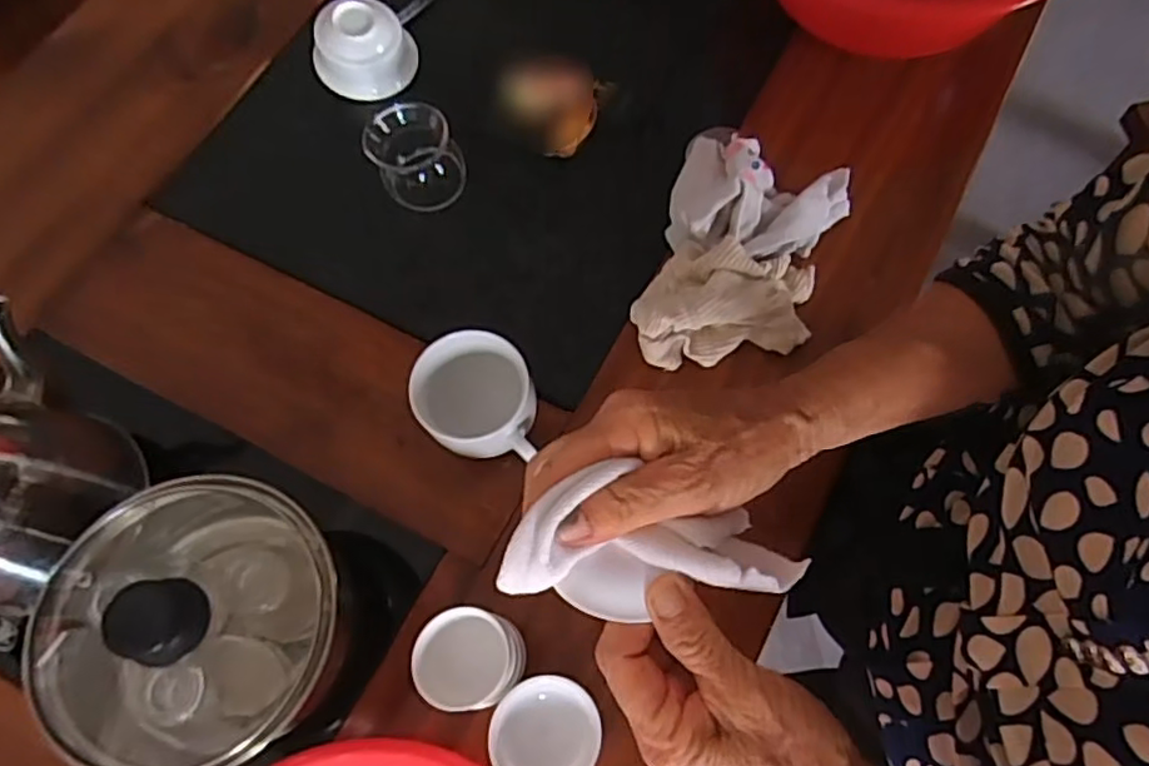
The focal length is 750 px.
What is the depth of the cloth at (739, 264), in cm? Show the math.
Endpoints: (752, 138), (674, 371)
Real span ≈ 18.3 cm
Span in the image = sqrt((752 - 674)^2 + (371 - 138)^2) = 246 px
Distance from the camera = focal length * real span / span in the image = 750 * 18.3 / 246 = 55.8 cm
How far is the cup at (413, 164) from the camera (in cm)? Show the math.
Endpoints: (389, 104), (442, 211)
Real span ≈ 9.3 cm
Span in the image = sqrt((442 - 389)^2 + (211 - 104)^2) = 119 px
Distance from the camera = focal length * real span / span in the image = 750 * 9.3 / 119 = 58.6 cm
